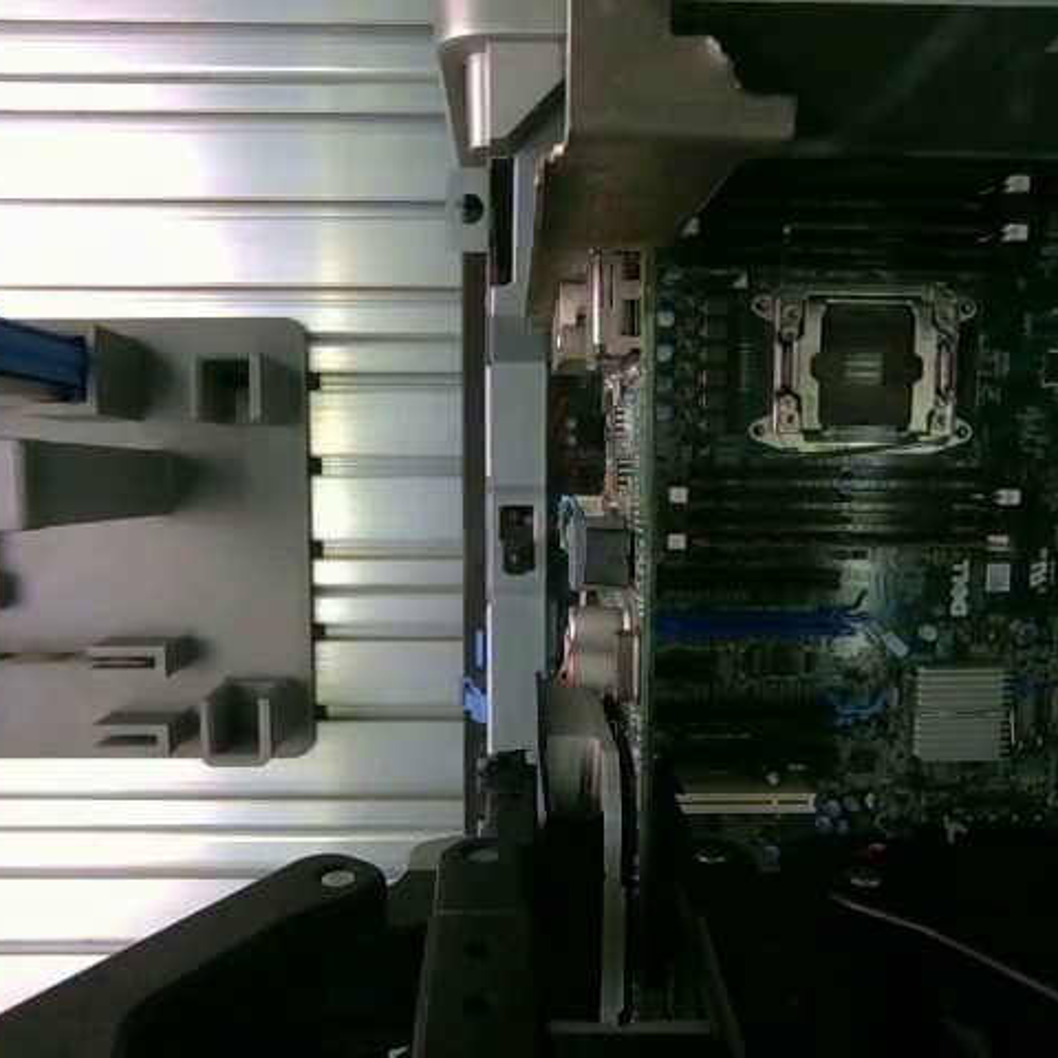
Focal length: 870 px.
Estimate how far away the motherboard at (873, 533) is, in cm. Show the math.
Real span ≈ 29.0 cm
Edge pixels: (855, 202), (891, 833)
Span in pixels = √((891 − 855)² + (833 − 202)²) = 632 px
Distance = focal length × real span / span in pixels = 870 × 29.0 / 632 = 39.9 cm
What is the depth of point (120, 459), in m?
0.346
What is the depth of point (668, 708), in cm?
40.4
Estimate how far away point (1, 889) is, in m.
0.427
